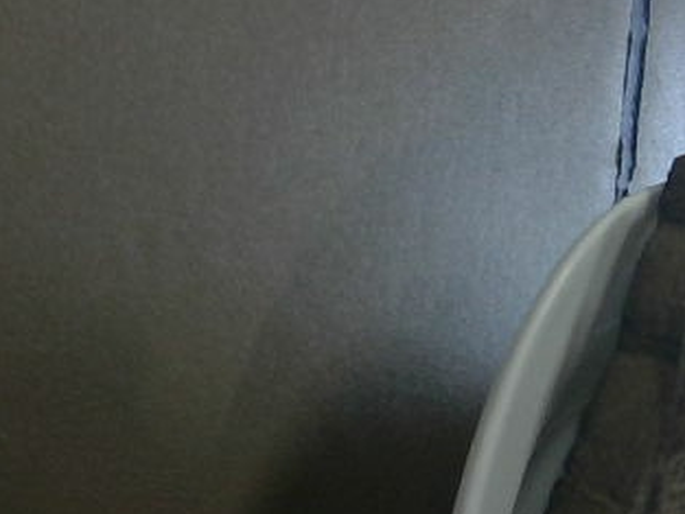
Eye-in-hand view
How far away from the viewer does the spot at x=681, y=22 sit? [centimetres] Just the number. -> 29
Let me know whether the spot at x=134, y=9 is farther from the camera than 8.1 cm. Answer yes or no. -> yes
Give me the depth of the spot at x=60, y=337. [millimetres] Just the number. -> 142
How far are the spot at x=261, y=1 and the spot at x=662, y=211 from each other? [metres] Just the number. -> 0.09
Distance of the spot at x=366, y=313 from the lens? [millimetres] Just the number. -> 185
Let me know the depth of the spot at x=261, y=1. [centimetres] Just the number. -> 17
